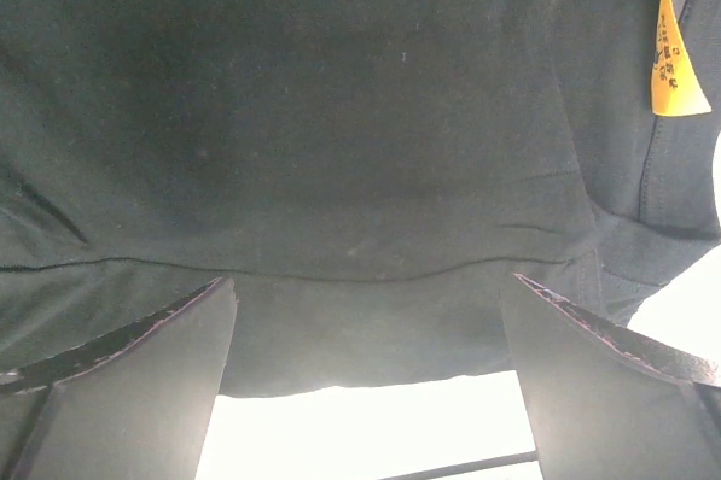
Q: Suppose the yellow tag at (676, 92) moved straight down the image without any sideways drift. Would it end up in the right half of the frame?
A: yes
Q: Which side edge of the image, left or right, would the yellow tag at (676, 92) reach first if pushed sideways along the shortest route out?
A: right
